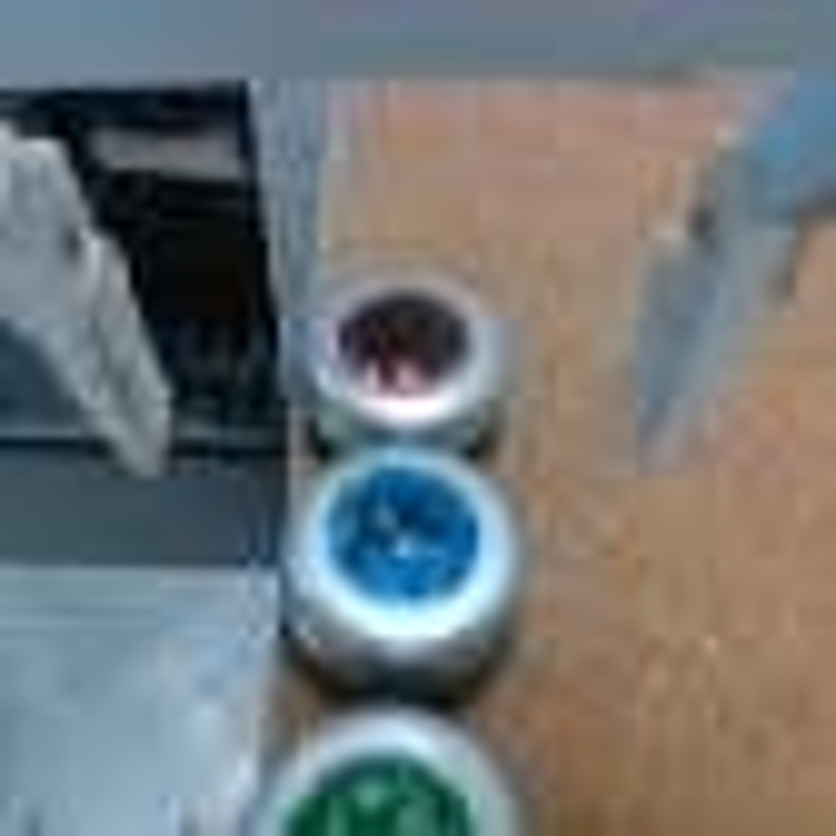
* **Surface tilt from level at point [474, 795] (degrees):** 16
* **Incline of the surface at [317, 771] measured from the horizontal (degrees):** 11
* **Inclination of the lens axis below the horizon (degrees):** 50
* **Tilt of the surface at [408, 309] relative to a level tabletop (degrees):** 2
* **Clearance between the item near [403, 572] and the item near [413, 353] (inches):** 0.5
